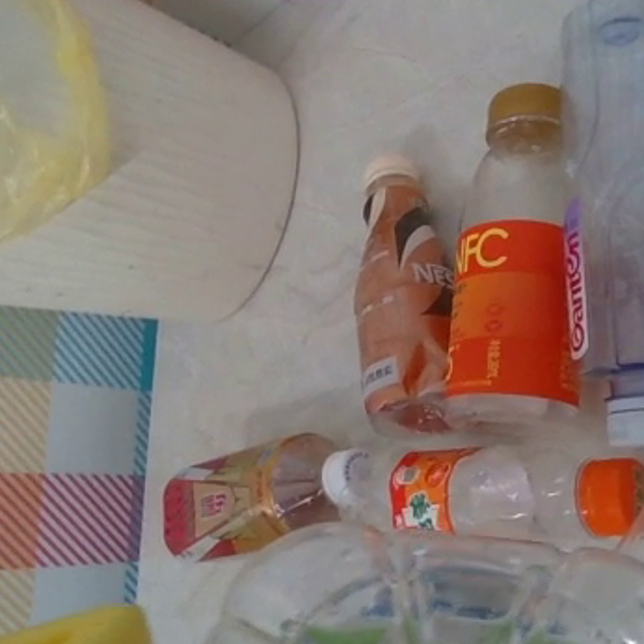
### Which half, bottom or top, does the orange-labelled bottle @ (512, 296) occupy after the frame is given a three-quarter turn clockwise?
top

### If the image centre were the origin and the x-axis pointed left, would the orange-labelled bottle @ (512, 296)'s x value be negative or positive?
negative

